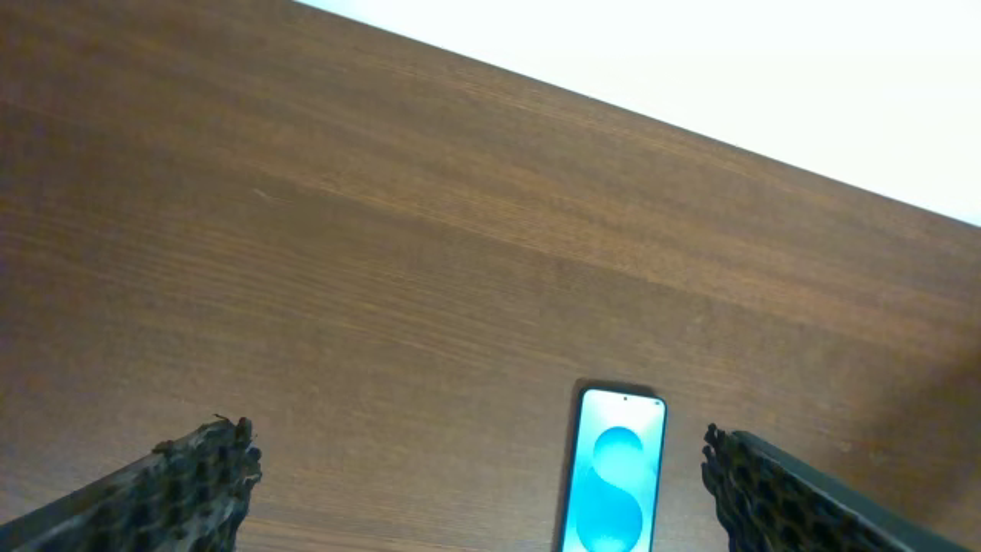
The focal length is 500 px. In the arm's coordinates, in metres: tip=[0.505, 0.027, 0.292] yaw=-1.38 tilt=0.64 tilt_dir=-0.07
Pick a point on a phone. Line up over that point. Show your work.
Phone: at (621, 416)
Going straight down, the gripper lands at: (414, 379)
Error right in the image ≈ 0.170 m
Error up in the image ≈ -0.029 m
Image right, in the arm's axes = (cos(yaw), sin(yaw)) = (cos(-1.38), sin(-1.38)) = (0.190, -0.982)
Image up, in the arm's axes = (-sin(yaw), cos(yaw)) = (0.982, 0.190)
Move = error right · image right + error up · image up = 0.170 · (0.190, -0.982) + (-0.029) · (0.982, 0.190) = (0.004, -0.172) m
New position = tip + move = (0.505, 0.027) + (0.004, -0.172) = (0.509, -0.145) m
Distance to move = √(0.004² + (-0.172)²) = 0.172 m
Already lined up (within 0.02 m)? 0.172 ≥ 0.02, so no
